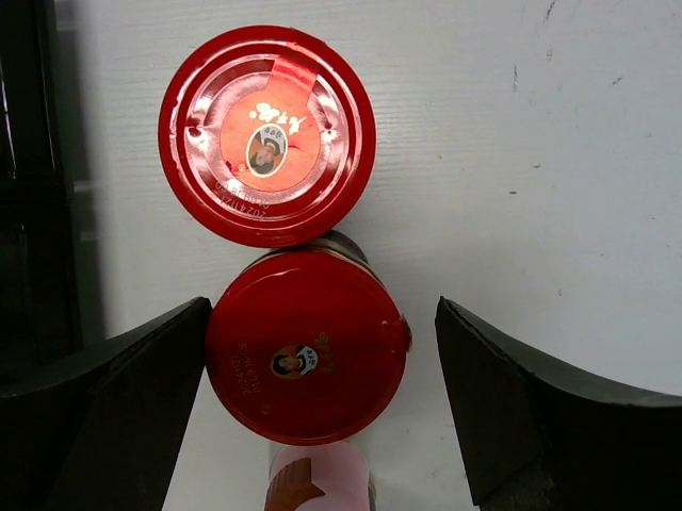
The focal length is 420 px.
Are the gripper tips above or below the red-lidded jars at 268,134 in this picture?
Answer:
In the picture, the gripper tips are below the red-lidded jars at 268,134.
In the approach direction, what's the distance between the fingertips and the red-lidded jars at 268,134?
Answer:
0.025 m or so.
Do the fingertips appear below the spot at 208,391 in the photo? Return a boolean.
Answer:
False.
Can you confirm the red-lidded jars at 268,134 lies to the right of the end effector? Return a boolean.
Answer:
false
